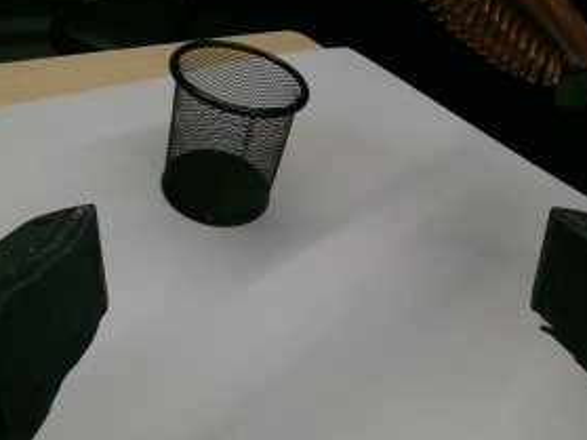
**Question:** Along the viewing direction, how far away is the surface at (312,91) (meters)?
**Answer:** 0.521m, roughly.

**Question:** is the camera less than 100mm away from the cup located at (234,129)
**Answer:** no

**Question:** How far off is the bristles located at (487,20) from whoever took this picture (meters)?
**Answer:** Roughly 0.216m from the viewpoint.

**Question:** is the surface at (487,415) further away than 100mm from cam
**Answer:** yes

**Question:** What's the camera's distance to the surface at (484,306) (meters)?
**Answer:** Depth: 0.344m.

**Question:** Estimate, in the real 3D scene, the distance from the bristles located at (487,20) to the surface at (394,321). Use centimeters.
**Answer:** Close to 18.9cm.

